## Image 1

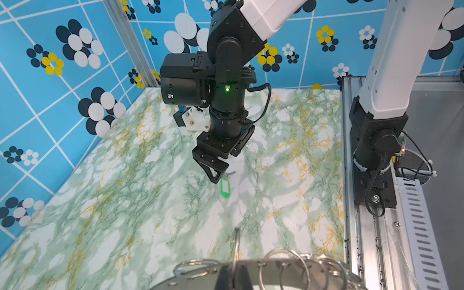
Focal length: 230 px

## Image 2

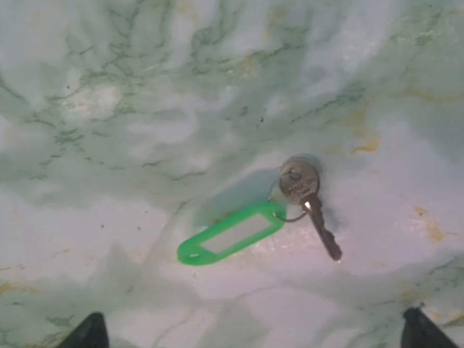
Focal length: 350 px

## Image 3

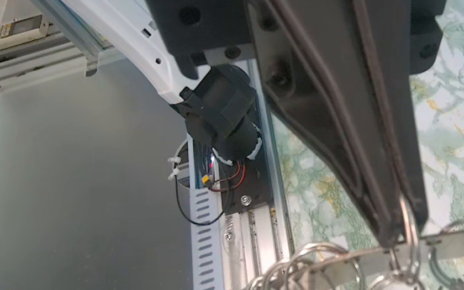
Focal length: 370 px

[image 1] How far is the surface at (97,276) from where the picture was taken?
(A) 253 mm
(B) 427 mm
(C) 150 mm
B
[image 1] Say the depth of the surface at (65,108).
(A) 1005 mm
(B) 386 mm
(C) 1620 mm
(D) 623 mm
D
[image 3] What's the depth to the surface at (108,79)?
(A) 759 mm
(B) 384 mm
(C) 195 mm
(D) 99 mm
A
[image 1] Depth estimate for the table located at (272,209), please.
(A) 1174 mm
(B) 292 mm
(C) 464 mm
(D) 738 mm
C
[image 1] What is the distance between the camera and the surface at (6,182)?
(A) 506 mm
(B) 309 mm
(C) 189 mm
A
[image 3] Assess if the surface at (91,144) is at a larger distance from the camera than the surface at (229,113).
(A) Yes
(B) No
A
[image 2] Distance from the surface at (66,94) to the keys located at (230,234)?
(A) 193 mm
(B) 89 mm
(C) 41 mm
B
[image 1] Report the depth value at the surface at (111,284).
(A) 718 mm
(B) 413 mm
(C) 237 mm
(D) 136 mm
B
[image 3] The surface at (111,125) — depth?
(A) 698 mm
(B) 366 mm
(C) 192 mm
A
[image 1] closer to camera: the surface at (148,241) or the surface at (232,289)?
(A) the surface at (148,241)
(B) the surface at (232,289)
B
